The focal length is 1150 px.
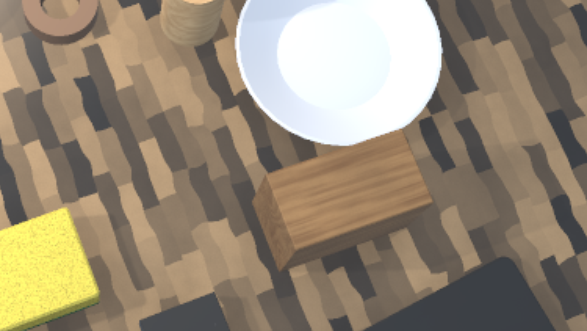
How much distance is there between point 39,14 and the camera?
90.2 centimetres

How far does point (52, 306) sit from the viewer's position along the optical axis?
2.699 feet

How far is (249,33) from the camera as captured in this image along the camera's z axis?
3.038 ft

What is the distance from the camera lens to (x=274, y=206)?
32.88 inches
